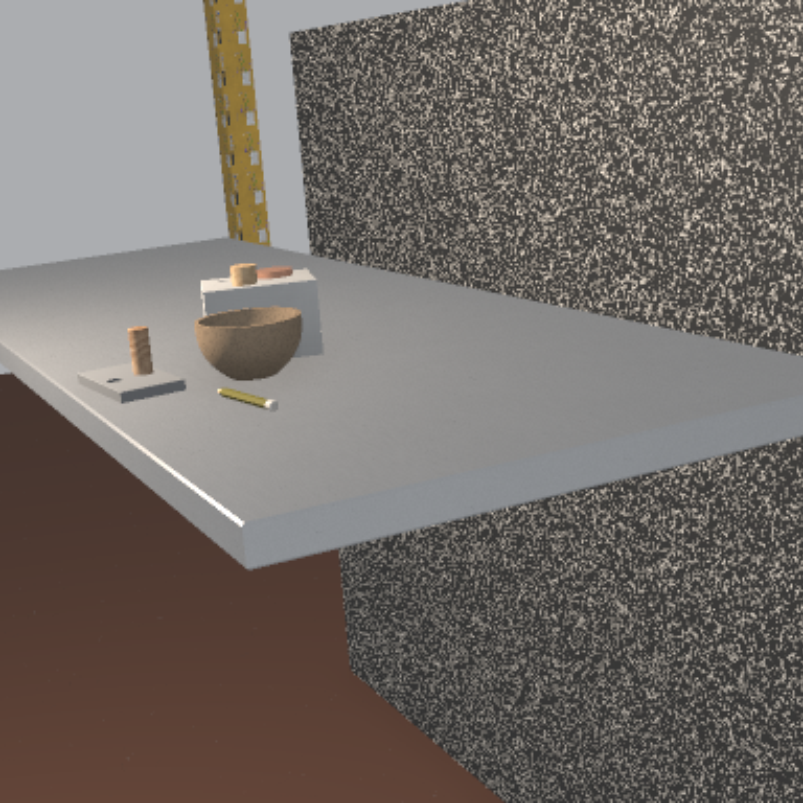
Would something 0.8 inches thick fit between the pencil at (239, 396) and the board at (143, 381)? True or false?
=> true
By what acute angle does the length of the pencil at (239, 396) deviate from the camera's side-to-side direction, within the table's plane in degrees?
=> 52°
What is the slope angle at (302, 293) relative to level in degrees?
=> 89°
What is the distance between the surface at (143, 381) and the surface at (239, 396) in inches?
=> 4.4 inches
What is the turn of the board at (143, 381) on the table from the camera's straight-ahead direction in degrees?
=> 32°
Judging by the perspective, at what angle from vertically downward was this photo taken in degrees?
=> 76°
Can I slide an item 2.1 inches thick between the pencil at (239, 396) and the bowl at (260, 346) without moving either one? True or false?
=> false
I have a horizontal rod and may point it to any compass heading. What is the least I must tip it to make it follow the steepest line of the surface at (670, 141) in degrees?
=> 90°
